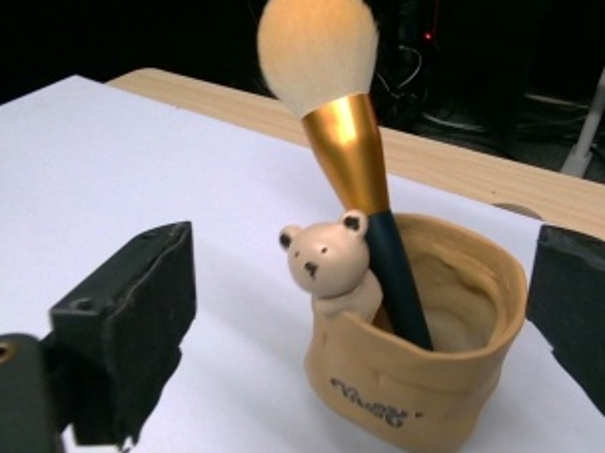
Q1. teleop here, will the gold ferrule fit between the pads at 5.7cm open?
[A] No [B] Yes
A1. [B] Yes

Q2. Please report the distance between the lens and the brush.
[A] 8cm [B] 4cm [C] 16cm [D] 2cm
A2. [C] 16cm

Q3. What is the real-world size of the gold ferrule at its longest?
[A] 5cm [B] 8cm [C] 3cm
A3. [A] 5cm

